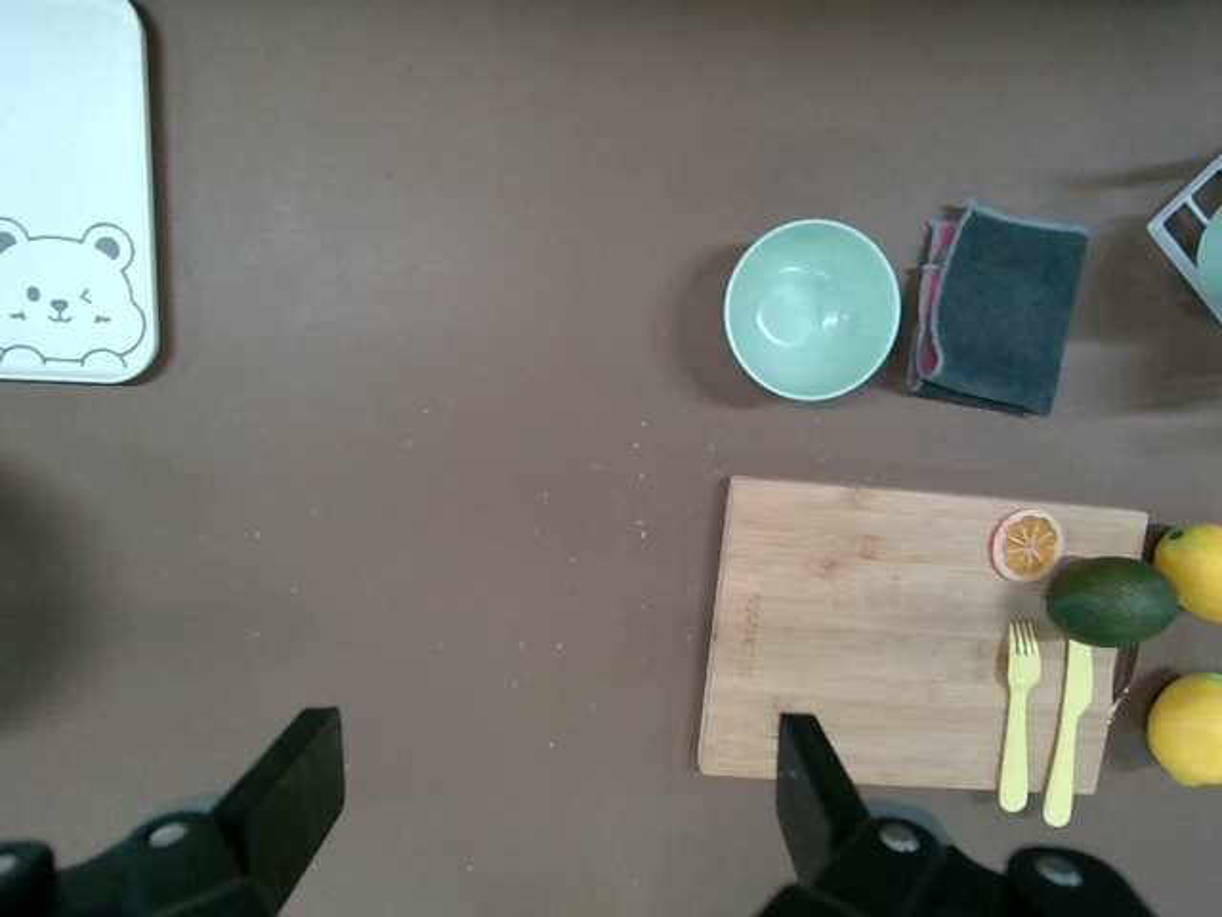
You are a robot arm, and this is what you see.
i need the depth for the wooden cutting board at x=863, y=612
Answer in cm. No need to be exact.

~57 cm

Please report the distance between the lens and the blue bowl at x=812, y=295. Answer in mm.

~533 mm

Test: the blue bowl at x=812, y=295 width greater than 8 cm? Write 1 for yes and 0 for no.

1

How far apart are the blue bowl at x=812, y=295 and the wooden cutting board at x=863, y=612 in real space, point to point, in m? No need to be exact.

~0.24 m

